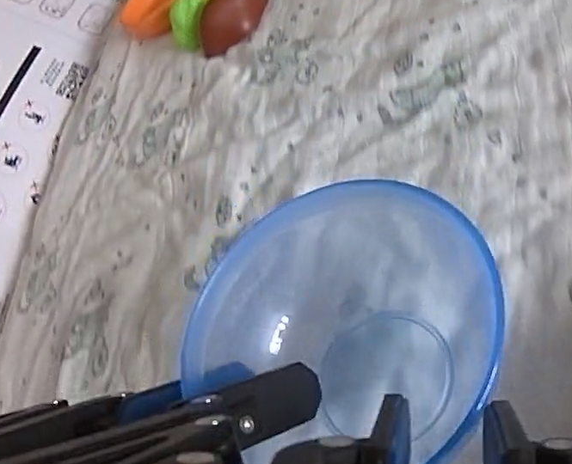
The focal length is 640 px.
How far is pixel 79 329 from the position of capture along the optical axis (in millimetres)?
367

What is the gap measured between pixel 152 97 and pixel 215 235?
164 mm

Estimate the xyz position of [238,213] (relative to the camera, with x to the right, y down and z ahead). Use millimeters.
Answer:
(-24, -9, 328)

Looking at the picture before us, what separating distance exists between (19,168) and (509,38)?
43.5 cm

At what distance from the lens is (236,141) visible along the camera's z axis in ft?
1.164

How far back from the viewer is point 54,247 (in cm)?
43.7

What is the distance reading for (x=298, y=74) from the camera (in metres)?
0.352

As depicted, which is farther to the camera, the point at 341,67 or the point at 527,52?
the point at 341,67

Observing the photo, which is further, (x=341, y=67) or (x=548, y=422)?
(x=341, y=67)

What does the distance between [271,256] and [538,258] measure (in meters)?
0.098

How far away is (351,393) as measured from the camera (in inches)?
6.91

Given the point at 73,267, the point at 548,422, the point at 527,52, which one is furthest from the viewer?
the point at 73,267

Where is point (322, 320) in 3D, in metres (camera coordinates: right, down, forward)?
(0.011, 0.026, 0.186)

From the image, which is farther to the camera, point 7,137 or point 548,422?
point 7,137

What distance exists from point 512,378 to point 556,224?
2.37 inches

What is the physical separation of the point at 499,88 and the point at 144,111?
26.5cm

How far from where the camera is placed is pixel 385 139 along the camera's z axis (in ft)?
0.950

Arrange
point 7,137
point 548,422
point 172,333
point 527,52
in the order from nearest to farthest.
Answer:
1. point 548,422
2. point 527,52
3. point 172,333
4. point 7,137

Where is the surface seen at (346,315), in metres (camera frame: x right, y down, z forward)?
(0.017, 0.024, 0.183)

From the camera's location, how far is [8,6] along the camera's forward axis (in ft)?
1.960

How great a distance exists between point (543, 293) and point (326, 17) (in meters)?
0.225

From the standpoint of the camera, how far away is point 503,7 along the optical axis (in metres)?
0.288

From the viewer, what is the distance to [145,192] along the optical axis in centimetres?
39.0
